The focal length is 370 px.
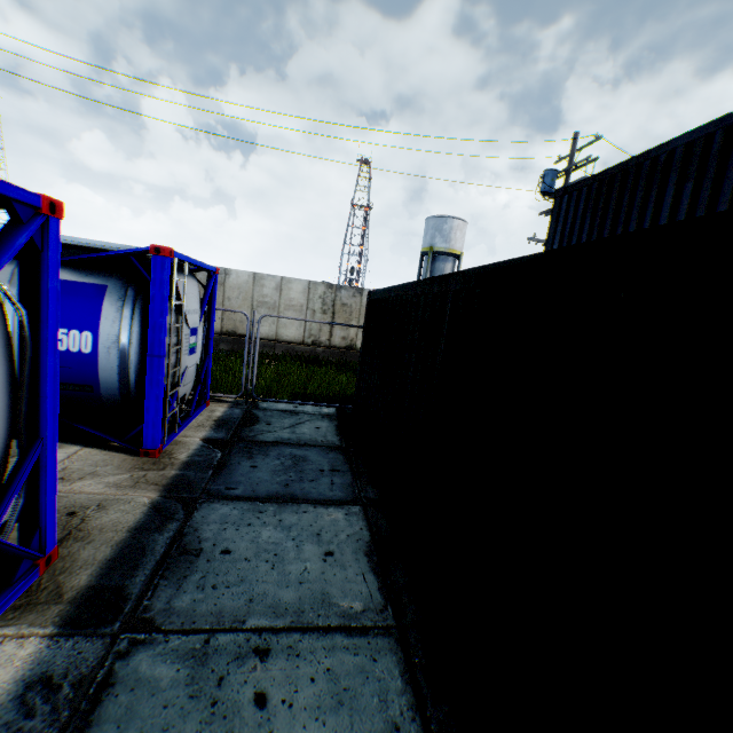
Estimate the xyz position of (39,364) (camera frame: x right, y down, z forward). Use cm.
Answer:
(-254, -1, 285)

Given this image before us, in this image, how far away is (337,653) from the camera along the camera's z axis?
2.71 metres

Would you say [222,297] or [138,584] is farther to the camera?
[222,297]

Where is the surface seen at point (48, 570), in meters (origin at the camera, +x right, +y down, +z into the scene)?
(-2.69, 1.73, 3.10)

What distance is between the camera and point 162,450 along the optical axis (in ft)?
18.2

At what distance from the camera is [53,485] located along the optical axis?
308 centimetres

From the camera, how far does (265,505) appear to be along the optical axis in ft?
14.8

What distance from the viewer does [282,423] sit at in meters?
7.68

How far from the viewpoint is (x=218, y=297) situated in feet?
52.9

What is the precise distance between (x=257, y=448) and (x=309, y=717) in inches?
169

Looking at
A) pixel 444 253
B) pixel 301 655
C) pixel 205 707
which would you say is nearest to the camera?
pixel 205 707

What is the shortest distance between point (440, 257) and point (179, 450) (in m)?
33.6

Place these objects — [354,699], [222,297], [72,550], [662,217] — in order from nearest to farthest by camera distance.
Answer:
[354,699], [72,550], [662,217], [222,297]

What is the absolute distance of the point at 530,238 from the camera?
1332cm

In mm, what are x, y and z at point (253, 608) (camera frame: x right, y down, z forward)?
(-923, 1982, 2998)

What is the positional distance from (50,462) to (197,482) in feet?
6.57

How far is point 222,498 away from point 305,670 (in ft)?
8.08

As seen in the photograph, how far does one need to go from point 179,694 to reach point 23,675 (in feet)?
3.19

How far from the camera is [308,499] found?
15.7 ft

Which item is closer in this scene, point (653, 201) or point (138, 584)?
point (138, 584)

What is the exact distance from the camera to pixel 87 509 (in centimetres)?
399

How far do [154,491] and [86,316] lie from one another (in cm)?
258

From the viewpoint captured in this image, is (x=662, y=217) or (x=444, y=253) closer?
(x=662, y=217)
